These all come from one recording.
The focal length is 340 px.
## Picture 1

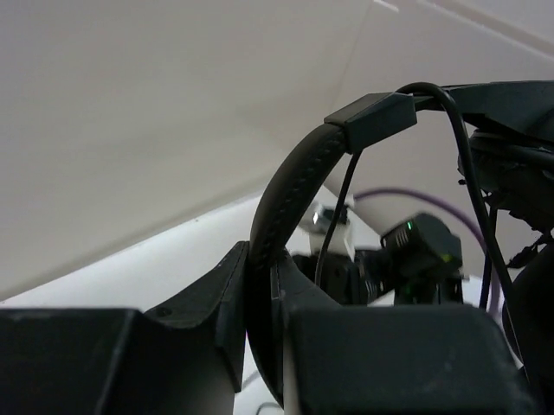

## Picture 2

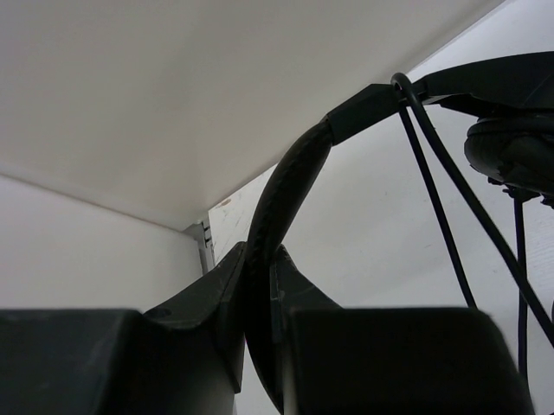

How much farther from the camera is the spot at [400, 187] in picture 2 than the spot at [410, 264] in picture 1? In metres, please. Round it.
0.14 m.
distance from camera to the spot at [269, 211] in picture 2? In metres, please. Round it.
Approx. 0.11 m.
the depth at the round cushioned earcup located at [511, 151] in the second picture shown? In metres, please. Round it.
Approx. 0.11 m.
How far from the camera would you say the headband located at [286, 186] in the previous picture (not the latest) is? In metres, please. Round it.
Approx. 0.11 m.
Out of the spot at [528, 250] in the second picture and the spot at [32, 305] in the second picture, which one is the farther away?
The spot at [32, 305] in the second picture.
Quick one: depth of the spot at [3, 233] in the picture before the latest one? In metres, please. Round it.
Approx. 0.55 m.
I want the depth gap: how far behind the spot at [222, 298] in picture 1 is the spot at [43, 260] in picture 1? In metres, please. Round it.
Approx. 0.56 m.
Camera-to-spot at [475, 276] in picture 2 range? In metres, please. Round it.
Approx. 0.41 m.
